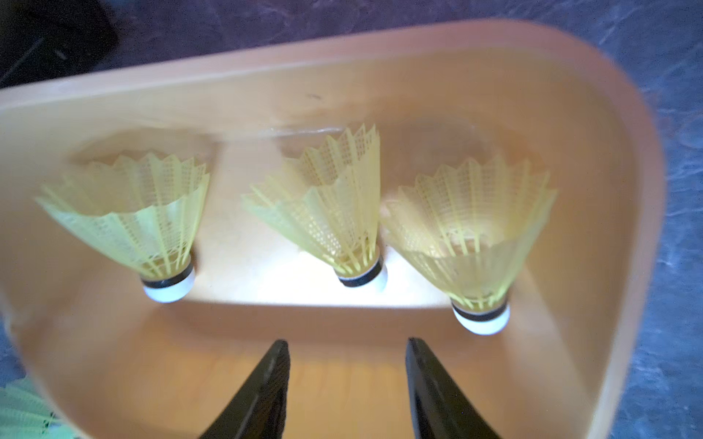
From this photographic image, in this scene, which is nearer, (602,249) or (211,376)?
(602,249)

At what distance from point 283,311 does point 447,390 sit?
4.72 inches

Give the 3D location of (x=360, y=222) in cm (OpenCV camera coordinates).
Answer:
(0.6, 0.3, 10.2)

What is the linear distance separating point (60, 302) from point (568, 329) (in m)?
0.230

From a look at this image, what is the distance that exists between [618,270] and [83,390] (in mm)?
237

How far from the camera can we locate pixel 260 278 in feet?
0.525

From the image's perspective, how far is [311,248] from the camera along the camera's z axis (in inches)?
4.16

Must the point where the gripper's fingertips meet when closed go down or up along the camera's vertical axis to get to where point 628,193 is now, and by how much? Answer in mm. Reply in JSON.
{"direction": "up", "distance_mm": 56}

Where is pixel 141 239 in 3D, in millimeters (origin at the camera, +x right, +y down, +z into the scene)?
(-95, 11, 114)

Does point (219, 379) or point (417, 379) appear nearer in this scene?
point (417, 379)

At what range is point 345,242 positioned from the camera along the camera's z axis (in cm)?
10.5

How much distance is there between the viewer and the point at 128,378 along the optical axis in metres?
0.147

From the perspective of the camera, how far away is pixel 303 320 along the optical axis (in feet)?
0.538

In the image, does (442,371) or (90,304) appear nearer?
(442,371)

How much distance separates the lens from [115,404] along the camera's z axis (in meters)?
0.137

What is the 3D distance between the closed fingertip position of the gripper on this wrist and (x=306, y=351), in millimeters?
85

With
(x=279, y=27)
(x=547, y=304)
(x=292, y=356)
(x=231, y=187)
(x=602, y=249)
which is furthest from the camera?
(x=292, y=356)

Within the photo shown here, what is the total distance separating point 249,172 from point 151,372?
0.442ft

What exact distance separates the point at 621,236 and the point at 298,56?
99mm

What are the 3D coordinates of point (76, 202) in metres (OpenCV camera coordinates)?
(-0.127, -0.005, 0.115)

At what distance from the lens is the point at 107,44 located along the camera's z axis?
0.439ft

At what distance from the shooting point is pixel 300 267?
0.503 ft

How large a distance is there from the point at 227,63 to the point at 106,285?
15.5cm

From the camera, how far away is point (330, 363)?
6.33 inches

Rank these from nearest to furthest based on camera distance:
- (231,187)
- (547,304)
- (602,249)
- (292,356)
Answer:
(602,249) → (547,304) → (231,187) → (292,356)

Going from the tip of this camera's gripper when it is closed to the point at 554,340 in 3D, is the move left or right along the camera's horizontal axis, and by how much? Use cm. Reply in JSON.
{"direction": "right", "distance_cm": 8.0}

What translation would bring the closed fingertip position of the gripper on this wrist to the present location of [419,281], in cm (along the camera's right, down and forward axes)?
(4.2, -1.4, 4.9)
